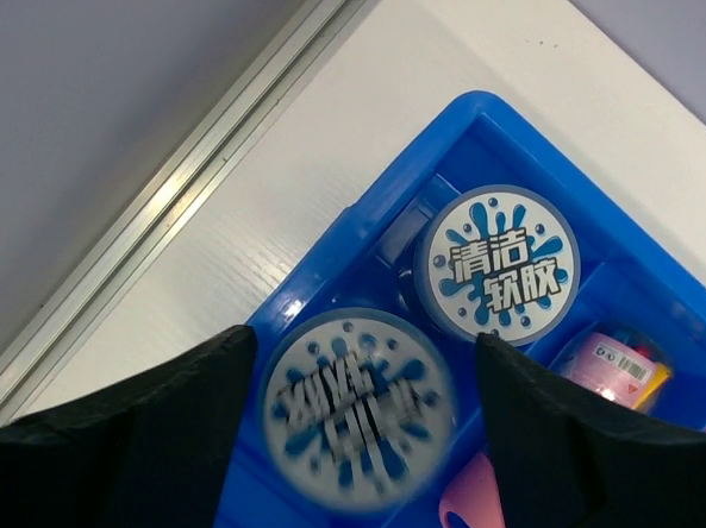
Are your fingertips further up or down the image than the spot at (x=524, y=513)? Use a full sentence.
In the image, the fingertips appear further up.

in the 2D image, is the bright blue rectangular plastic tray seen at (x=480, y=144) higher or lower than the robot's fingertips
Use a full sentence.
In the 2D image, the bright blue rectangular plastic tray seen at (x=480, y=144) appears higher than the robot's fingertips.

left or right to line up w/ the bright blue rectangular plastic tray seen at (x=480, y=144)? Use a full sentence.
Aligning the TCP with the bright blue rectangular plastic tray seen at (x=480, y=144) requires a shift to the right.

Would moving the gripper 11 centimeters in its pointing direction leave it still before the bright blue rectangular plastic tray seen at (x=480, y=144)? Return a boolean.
false

